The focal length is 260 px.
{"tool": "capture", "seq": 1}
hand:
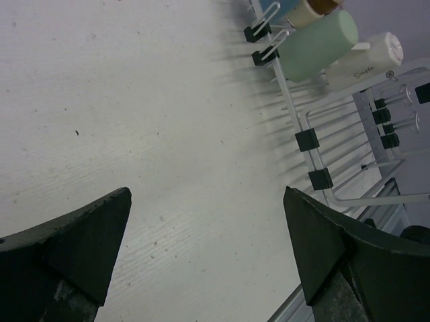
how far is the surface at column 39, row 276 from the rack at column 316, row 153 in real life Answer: ~37.2 centimetres
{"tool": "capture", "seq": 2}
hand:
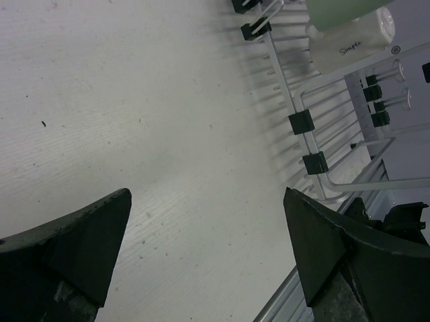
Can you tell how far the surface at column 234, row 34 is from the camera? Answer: ~41.3 centimetres
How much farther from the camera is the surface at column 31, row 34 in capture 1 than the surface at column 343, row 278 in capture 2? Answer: 18.7 centimetres
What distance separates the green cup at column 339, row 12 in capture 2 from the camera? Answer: ~32.5 centimetres
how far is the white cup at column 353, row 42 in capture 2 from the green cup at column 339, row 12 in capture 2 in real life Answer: ~10.5 centimetres
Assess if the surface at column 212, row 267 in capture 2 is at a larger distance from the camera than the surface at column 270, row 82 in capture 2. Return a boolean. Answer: false
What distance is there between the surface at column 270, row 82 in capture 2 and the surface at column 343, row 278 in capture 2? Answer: ~41.8 centimetres
